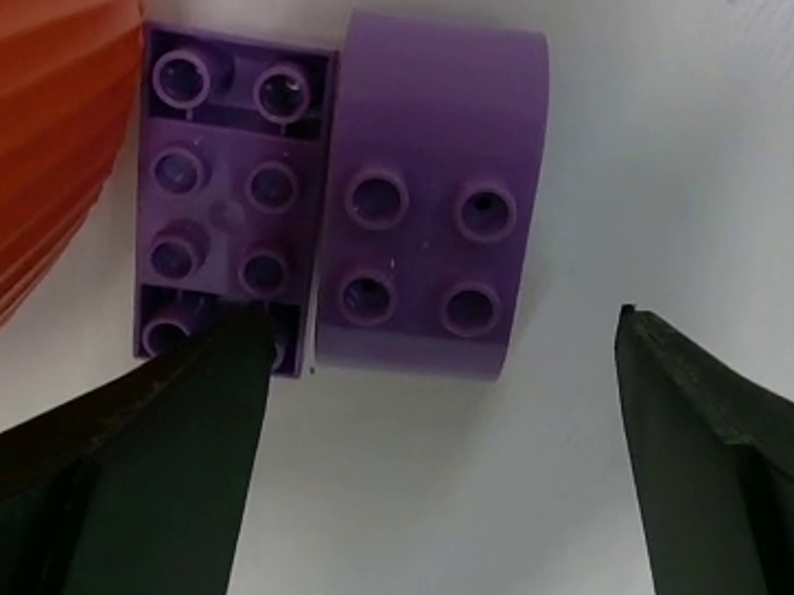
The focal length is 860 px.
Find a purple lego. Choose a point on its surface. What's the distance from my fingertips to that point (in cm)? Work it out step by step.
Where the fingertips would meet: pixel (439, 328), depth ≈ 14.9 cm
Purple lego: pixel (442, 101), depth ≈ 12.7 cm
Ahead = object depth - fingertip depth = 12.7 - 14.9 = -2.2 cm
Right of the fingertips ≈ 0.1 cm
Down from the fingertips ≈ -3.6 cm
Distance = √(ahead² + right² + down²) = √((-2.2)² + 0.1² + (-3.6)²) = 4.2 cm
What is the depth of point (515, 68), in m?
0.130
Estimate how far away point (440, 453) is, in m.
0.191
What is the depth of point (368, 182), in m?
0.128
